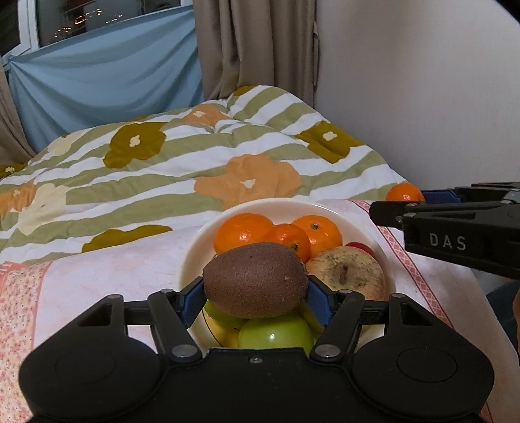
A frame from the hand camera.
Report the depth value at the bowl @ (282,210).
A) 2.6 cm
B) 5.6 cm
C) 27.1 cm
D) 12.4 cm
C)
Which lies at a shorter distance from the camera: the flowered quilt @ (114,184) or the brown kiwi @ (260,279)?
A) the brown kiwi
B) the flowered quilt
A)
Across, is the brown kiwi @ (260,279) bigger than 10 cm?
A) Yes
B) No
B)
